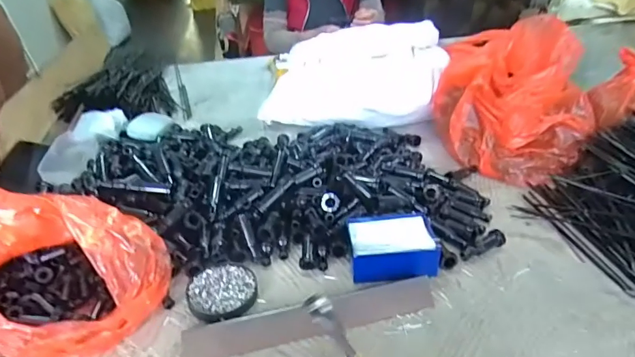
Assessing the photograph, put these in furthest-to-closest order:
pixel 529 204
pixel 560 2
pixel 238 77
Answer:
pixel 560 2 > pixel 238 77 > pixel 529 204

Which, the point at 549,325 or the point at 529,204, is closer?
the point at 549,325

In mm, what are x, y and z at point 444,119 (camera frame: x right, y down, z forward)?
(254, -118, 880)

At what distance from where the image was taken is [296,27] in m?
1.77

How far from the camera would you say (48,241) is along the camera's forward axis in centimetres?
52.3

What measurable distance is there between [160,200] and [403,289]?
0.37 metres

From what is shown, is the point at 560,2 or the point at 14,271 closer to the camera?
the point at 14,271

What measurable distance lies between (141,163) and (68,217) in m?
0.20

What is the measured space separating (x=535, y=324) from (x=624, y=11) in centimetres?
179.2

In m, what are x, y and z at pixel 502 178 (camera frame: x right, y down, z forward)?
(0.315, 0.001, 0.748)

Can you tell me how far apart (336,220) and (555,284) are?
0.941ft

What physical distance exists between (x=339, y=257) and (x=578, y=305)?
0.945ft

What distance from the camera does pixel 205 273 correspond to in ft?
1.84

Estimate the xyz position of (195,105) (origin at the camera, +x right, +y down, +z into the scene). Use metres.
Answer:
(-0.309, -0.185, 1.115)

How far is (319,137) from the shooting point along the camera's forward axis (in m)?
0.87

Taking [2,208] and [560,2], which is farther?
[560,2]

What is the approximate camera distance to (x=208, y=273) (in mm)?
563

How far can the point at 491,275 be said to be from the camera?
56.2cm

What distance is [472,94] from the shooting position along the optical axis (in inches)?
31.25

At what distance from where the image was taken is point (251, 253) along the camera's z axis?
60.1 centimetres

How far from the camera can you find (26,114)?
2.634 feet

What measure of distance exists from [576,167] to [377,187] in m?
0.38

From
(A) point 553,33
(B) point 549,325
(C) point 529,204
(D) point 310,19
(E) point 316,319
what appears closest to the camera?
(E) point 316,319
